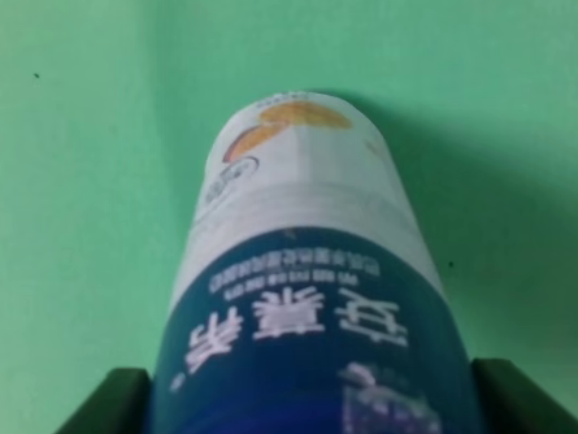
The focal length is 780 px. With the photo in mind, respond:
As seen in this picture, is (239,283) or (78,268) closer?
(239,283)

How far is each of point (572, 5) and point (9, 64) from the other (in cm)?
14.2

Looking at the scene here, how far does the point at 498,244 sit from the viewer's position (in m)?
0.211

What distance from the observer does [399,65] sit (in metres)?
0.197

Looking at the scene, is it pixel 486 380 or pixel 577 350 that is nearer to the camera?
pixel 486 380

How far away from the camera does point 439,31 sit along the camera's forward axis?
0.637 feet

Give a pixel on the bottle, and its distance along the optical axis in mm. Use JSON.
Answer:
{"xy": [298, 320], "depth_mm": 95}

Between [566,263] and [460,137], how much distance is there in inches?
1.77

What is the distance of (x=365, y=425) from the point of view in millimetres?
81

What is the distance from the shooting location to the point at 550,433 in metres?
0.094

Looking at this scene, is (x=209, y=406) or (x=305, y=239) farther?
(x=305, y=239)

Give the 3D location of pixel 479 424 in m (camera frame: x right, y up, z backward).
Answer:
(0.024, -0.026, -0.098)

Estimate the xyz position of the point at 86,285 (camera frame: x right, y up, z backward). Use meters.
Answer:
(-0.058, -0.019, -0.222)

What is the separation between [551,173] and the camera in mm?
204

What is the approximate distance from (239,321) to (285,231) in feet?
0.067

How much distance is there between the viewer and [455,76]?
19.7 cm

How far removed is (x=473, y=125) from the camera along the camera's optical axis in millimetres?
201

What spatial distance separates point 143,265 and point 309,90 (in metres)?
0.068
